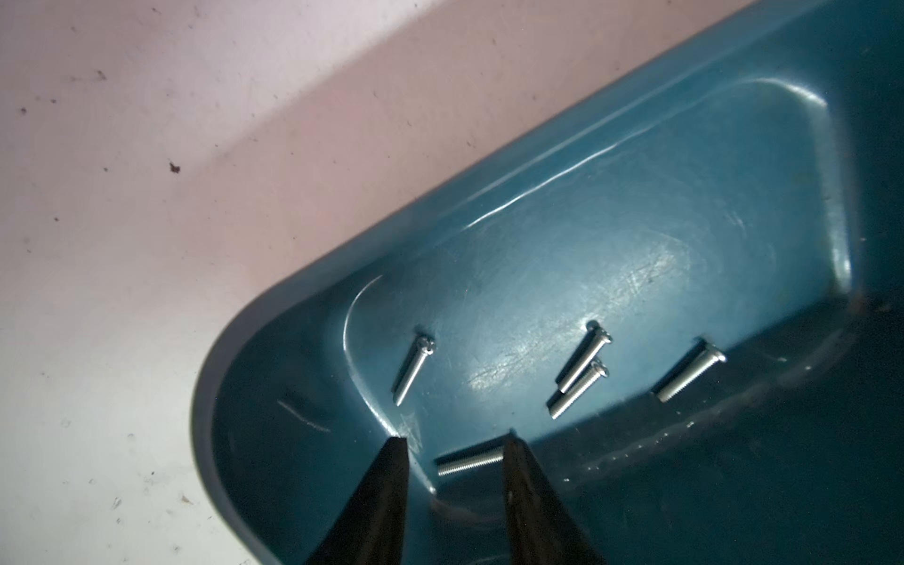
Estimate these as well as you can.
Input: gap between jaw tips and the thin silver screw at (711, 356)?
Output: 0.133 metres
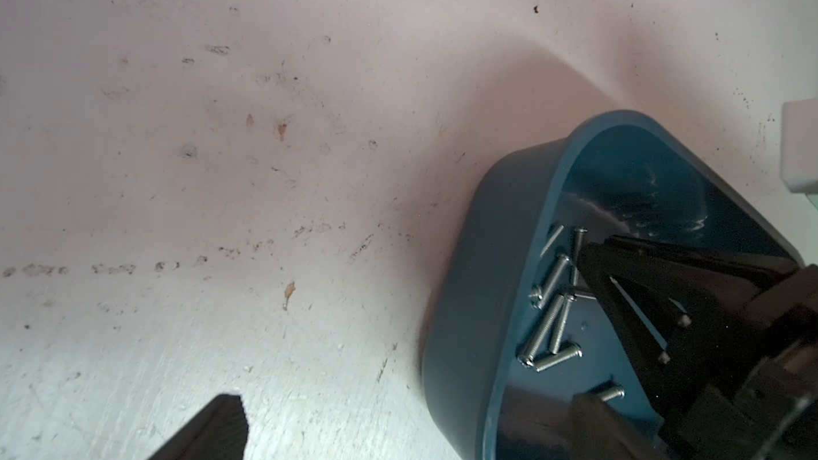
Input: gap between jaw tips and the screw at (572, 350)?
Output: 0.171 metres
